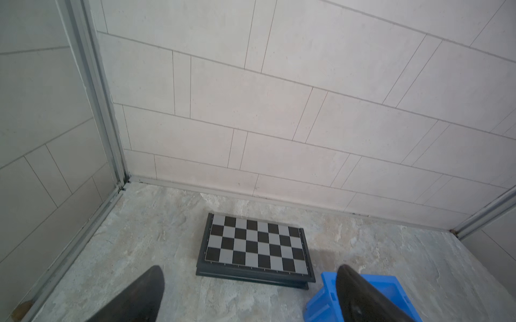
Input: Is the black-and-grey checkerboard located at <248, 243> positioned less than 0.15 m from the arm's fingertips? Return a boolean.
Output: false
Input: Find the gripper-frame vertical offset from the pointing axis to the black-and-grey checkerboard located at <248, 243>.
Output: 0.240 m down
